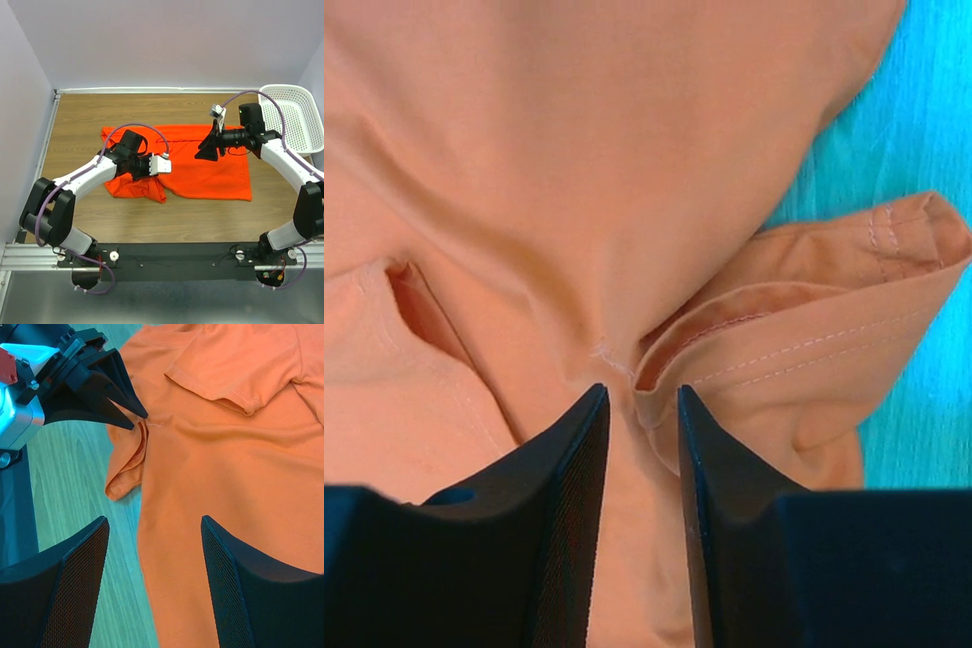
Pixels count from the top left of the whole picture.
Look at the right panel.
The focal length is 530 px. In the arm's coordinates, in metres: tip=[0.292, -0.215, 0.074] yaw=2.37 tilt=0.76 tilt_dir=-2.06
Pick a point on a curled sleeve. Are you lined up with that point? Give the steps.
Curled sleeve: pixel (835, 310)
Where the gripper would land if lowered straight down: (646, 385)
Error right in the picture ≈ 0.053 m
Error up in the picture ≈ 0.020 m
Picture right, in the arm's axes = (cos(yaw), sin(yaw)) = (cos(2.37), sin(2.37)) = (-0.717, 0.697)
Picture up, in the arm's axes = (-sin(yaw), cos(yaw)) = (-0.697, -0.717)
Move = error right * picture right + error up * picture up = 0.053 * (-0.717, 0.697) + 0.020 * (-0.697, -0.717) = (-0.052, 0.023) m
New position = tip + move = (0.292, -0.215) + (-0.052, 0.023) = (0.240, -0.192) m
Distance to move = sqrt((-0.052)^2 + 0.023^2) = 0.057 m
Lined up (within 0.02 m)? 0.057 >= 0.02, so no
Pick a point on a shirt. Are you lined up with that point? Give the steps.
Shirt: pixel (565, 162)
Where the gripper would land if lowered straight down: (646, 385)
Error right in the picture ≈ -0.046 m
Error up in the picture ≈ 0.072 m
Picture right, in the arm's axes = (cos(yaw), sin(yaw)) = (cos(2.37), sin(2.37)) = (-0.717, 0.697)
Picture up, in the arm's axes = (-sin(yaw), cos(yaw)) = (-0.697, -0.717)
Move = error right * picture right + error up * picture up = -0.046 * (-0.717, 0.697) + 0.072 * (-0.697, -0.717) = (-0.017, -0.084) m
New position = tip + move = (0.292, -0.215) + (-0.017, -0.084) = (0.275, -0.299) m
Distance to move = sqrt((-0.017)^2 + (-0.084)^2) = 0.086 m
Lined up (within 0.02 m)? 0.086 >= 0.02, so no
